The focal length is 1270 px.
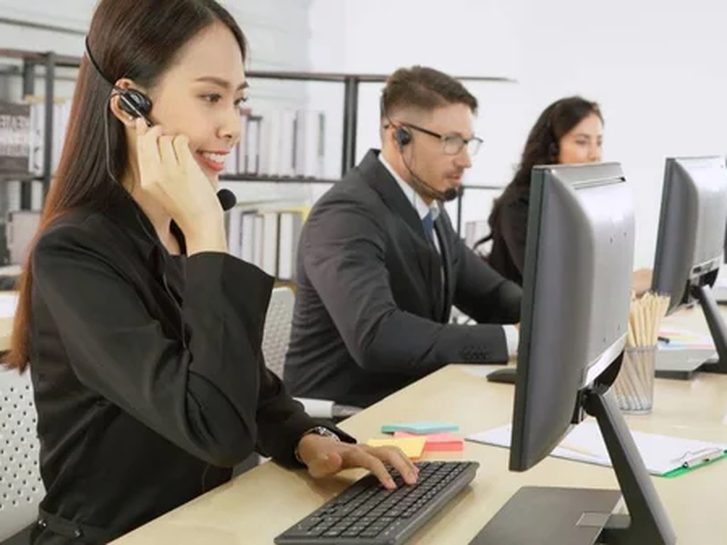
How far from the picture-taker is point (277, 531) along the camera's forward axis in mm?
1429

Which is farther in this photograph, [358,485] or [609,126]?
[609,126]

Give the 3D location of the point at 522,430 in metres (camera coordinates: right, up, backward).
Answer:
(0.16, -0.16, -1.27)

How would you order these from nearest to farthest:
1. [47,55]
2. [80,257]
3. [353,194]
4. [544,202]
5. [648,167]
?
[544,202] < [80,257] < [353,194] < [47,55] < [648,167]

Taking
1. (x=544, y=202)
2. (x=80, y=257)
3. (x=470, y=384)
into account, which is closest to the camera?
(x=544, y=202)

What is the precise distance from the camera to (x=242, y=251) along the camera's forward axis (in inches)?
193

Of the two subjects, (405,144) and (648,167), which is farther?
(648,167)

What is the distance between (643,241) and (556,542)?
18.9ft

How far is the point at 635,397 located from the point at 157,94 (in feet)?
3.30

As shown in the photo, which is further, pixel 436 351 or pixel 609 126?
pixel 609 126

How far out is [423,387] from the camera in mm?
2331

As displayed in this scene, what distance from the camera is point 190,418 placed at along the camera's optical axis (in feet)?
4.84

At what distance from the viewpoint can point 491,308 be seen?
3300 millimetres

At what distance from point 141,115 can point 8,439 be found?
0.63 metres

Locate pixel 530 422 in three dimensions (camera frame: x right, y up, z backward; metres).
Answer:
(0.17, -0.15, -1.27)

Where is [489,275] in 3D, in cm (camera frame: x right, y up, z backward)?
(33, -1, -331)

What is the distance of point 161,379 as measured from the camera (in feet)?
4.84

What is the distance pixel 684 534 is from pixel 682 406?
0.79 m

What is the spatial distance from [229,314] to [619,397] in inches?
35.0

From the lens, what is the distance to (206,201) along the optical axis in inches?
62.2

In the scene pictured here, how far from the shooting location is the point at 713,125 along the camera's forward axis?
678cm

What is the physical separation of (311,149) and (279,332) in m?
1.93

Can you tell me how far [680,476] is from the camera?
1740 millimetres
